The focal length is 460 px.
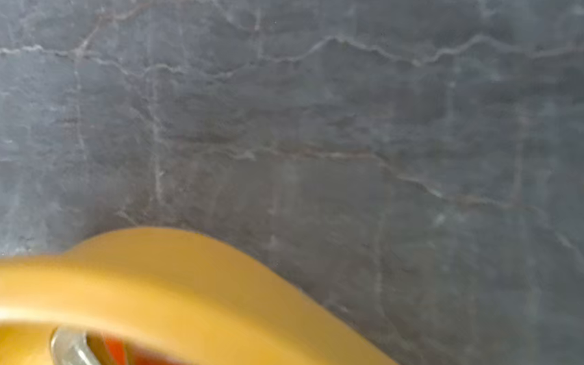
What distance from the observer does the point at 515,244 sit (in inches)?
4.53

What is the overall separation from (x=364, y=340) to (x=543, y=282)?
0.118 ft

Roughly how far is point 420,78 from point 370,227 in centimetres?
3.1

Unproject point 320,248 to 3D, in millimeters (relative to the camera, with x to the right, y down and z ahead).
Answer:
(5, 13, 112)

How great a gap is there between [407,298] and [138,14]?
83mm

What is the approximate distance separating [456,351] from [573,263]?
2.7 cm

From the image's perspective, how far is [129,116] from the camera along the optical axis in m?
0.104

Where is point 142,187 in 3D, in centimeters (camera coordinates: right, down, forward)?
(-3.6, 0.2, 10.7)

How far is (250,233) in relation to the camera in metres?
0.110

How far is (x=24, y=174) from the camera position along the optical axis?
0.103 metres

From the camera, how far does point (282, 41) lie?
105 millimetres

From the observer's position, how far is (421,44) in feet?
0.353

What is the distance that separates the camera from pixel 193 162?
0.107 m

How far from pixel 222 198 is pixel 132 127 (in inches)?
1.04

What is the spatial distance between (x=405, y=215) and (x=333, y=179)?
1.6cm

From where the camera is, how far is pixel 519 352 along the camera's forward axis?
0.387 feet

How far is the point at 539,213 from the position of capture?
11.5 cm

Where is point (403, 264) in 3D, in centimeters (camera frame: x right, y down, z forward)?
(2.1, 1.6, 11.4)
